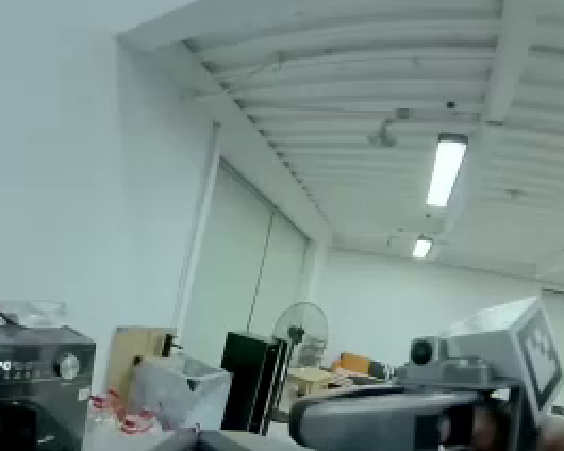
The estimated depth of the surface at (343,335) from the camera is 5.19 m.
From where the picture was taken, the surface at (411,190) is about 3.60 m away.
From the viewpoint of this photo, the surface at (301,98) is 2.57 m away.
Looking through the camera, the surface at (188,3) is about 1.51 m away.
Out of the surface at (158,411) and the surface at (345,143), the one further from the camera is the surface at (345,143).
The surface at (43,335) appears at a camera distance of 0.67 m.
